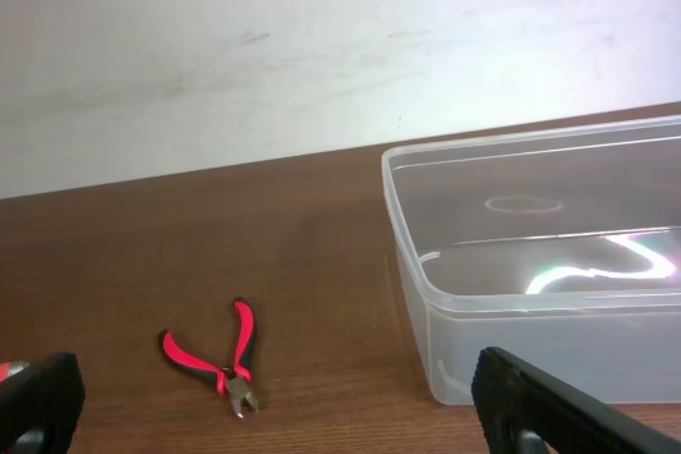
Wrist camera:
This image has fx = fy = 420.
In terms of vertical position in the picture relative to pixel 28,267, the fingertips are further down.
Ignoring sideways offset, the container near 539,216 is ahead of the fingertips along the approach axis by 25.9 centimetres.
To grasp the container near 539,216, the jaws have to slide right.
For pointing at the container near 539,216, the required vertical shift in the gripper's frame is down.
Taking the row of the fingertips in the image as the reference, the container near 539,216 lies above it.
